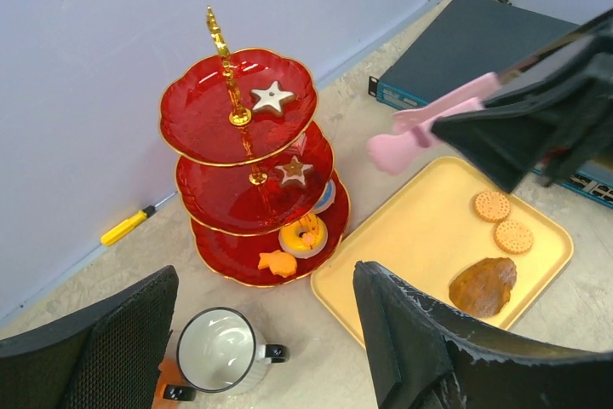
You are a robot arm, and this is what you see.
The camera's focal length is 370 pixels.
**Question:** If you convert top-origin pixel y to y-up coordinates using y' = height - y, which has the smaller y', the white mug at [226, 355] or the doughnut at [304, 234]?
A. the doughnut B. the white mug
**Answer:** B

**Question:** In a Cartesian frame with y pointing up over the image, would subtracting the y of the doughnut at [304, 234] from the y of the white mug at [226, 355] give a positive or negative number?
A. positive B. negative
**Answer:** B

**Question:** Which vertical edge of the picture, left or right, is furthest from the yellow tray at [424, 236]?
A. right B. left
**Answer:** B

